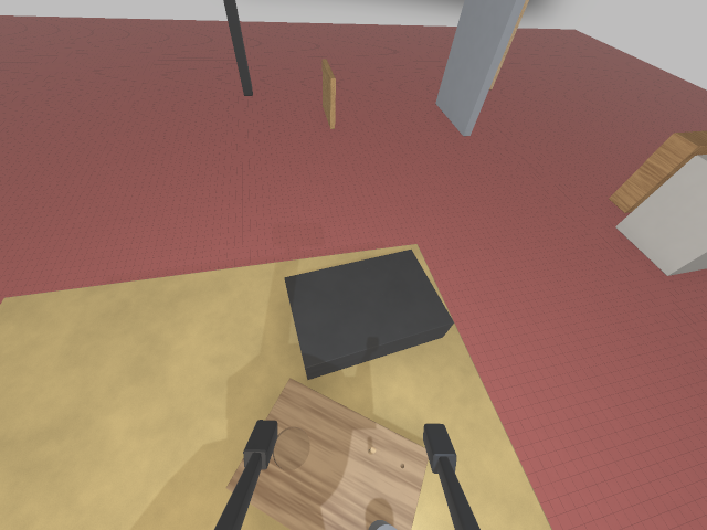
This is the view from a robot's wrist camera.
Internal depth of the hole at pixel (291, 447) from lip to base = 1 cm
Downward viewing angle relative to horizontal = 53 deg
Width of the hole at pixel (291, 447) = 4 cm
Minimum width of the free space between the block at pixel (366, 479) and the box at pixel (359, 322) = 1 cm
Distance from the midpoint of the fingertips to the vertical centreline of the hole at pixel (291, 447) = 5 cm
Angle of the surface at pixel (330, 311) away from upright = 90 deg
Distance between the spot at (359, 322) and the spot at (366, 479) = 15 cm
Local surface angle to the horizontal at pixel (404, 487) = 0 deg
